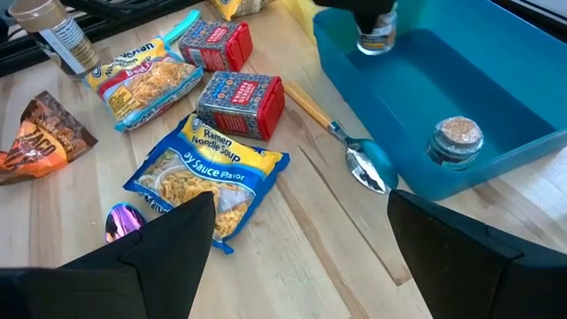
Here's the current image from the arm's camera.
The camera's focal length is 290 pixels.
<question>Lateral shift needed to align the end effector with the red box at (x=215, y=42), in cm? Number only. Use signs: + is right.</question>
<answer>-10.0</answer>
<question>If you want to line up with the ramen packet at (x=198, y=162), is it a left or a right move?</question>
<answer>left</answer>
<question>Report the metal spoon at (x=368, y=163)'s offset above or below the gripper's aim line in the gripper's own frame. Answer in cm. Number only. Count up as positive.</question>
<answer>-5.1</answer>
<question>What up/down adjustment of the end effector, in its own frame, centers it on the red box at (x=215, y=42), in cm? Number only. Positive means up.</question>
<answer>+6.4</answer>
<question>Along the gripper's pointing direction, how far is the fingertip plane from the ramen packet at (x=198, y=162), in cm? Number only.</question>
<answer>17.2</answer>
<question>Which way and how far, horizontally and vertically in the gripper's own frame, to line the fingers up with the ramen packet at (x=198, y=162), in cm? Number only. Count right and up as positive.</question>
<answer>(-9.5, -4.9)</answer>
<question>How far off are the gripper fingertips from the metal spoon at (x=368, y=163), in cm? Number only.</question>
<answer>19.7</answer>
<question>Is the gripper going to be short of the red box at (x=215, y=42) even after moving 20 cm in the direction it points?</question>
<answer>yes</answer>
